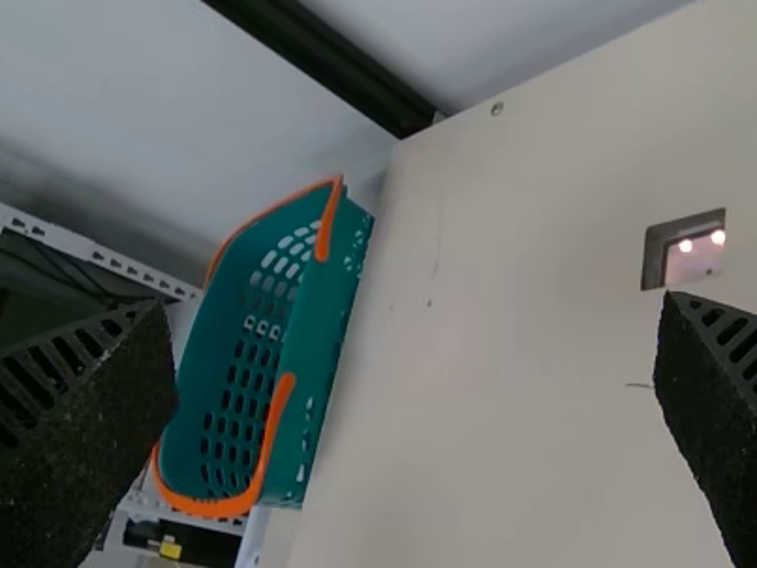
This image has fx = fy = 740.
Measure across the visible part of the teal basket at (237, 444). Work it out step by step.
Real span ≈ 38.7 cm
Edge pixels: (215, 518), (315, 185)
Apparent span = √((315 − 215)² + (518 − 185)²) = 348 px
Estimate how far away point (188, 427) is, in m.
0.90
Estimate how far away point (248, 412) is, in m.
0.94
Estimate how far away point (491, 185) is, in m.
0.69
